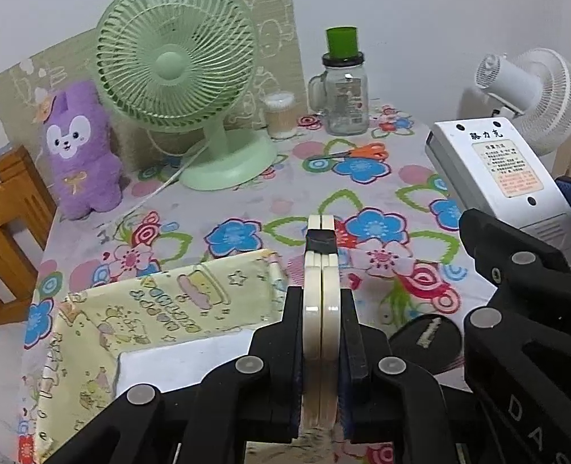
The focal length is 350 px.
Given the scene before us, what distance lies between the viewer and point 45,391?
191mm

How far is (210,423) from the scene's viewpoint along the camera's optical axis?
5.7 centimetres

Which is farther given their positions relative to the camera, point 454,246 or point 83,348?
point 454,246

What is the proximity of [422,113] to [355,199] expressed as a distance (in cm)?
48.5

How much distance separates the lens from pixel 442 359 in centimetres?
25.1

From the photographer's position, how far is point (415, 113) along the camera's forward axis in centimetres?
77.9

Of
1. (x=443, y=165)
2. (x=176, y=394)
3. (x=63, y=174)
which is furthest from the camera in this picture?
(x=63, y=174)

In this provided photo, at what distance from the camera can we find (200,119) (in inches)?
17.34

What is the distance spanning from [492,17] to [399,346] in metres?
0.88

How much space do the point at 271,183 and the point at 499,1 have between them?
78.7cm

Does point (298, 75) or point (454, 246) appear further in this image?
point (298, 75)

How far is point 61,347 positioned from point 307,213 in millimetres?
323

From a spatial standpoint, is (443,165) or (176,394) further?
(443,165)

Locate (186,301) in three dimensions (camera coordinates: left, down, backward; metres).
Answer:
(0.082, 0.058, -0.278)

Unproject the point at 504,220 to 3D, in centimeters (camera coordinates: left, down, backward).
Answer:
(-7.9, -0.3, -10.8)

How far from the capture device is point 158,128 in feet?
1.43

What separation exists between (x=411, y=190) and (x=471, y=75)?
0.57 m

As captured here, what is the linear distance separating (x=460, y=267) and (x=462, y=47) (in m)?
0.67

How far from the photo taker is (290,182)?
1.655 ft

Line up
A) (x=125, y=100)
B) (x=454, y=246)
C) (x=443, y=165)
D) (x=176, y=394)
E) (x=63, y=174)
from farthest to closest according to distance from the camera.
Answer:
(x=63, y=174), (x=125, y=100), (x=454, y=246), (x=443, y=165), (x=176, y=394)

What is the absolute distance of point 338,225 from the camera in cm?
41.9

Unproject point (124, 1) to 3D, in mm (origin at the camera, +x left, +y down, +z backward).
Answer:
(194, -258, -308)

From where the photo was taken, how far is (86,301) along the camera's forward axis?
0.26 m
